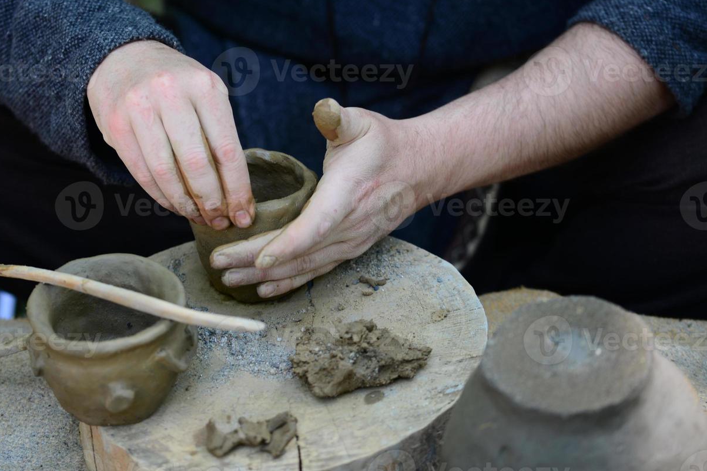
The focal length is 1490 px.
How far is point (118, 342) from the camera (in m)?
1.015
